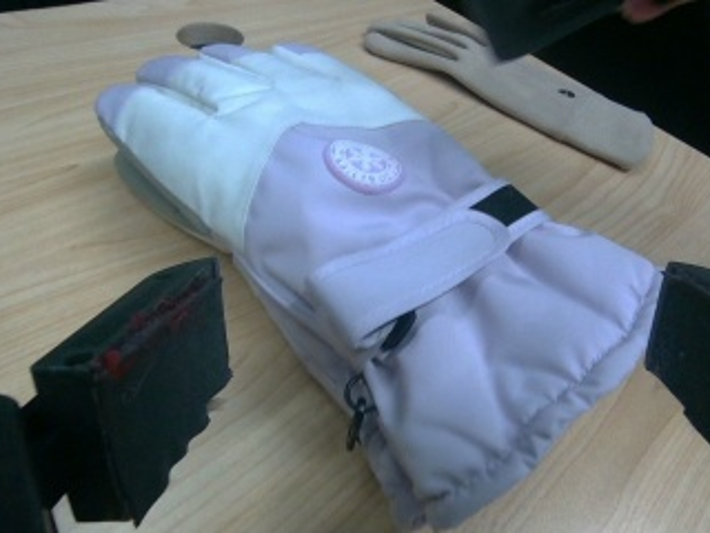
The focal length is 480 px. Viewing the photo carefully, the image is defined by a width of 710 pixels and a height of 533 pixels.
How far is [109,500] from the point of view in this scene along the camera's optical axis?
0.225 ft

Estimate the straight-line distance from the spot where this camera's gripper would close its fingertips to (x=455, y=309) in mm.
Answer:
42

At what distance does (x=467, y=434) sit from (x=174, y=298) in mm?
89

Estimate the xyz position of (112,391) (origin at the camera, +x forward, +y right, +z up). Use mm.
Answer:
(66, -32, -16)

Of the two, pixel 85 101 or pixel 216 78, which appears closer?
pixel 216 78

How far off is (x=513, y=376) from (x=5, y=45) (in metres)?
0.391

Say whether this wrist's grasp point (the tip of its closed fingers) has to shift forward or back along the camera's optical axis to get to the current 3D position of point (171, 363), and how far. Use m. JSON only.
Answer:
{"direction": "back", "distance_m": 0.034}

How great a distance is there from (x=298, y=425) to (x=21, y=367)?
107 mm

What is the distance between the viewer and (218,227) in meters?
0.186

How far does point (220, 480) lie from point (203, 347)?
10.7 centimetres

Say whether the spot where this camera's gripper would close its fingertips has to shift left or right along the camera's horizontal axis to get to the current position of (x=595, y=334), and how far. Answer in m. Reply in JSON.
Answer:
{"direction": "right", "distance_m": 0.055}

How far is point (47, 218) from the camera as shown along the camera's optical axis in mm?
243

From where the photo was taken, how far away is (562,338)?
141 millimetres

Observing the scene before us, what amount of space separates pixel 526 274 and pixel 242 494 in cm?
12.4

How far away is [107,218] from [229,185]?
0.324ft

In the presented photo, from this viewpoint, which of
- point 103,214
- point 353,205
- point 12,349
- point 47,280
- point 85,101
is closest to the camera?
point 353,205

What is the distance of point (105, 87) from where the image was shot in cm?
32.4

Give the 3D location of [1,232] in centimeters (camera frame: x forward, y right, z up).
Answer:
(23.5, -16.3, 1.6)

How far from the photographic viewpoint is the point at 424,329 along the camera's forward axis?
147 mm

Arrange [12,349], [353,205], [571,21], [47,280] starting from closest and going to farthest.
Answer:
[571,21] → [353,205] → [12,349] → [47,280]

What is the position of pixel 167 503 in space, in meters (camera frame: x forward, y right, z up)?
(0.167, -0.063, -0.080)

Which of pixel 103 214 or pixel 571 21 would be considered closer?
pixel 571 21

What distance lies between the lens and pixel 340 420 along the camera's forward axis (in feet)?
0.626

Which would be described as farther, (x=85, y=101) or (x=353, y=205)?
(x=85, y=101)

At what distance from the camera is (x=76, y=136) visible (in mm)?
287

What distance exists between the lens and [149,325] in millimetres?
74

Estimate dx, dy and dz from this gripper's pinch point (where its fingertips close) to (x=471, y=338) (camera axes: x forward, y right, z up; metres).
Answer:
(0.034, 0.017, -0.015)
